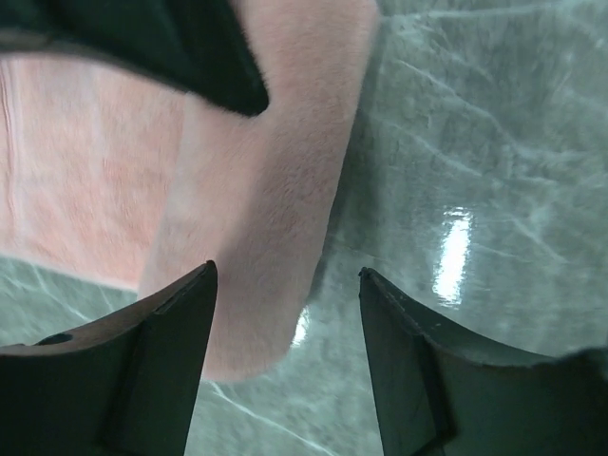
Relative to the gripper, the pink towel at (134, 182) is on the left.
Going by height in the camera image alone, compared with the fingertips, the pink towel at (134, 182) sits higher.
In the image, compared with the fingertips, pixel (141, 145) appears higher.
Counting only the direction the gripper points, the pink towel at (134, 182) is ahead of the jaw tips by 3.6 inches.
